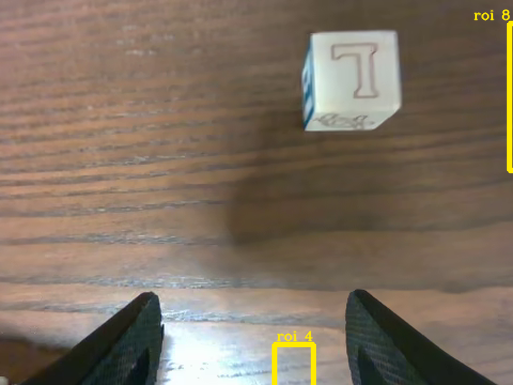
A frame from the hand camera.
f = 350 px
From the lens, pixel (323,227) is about 14.8 cm away.
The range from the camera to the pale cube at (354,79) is 12.2 cm.
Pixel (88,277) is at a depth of 14.7 cm.
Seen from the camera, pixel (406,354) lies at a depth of 6.1 cm.
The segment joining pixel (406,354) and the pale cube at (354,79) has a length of 9.2 cm.
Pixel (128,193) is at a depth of 15.0 cm.
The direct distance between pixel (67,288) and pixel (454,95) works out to 18.8 cm.
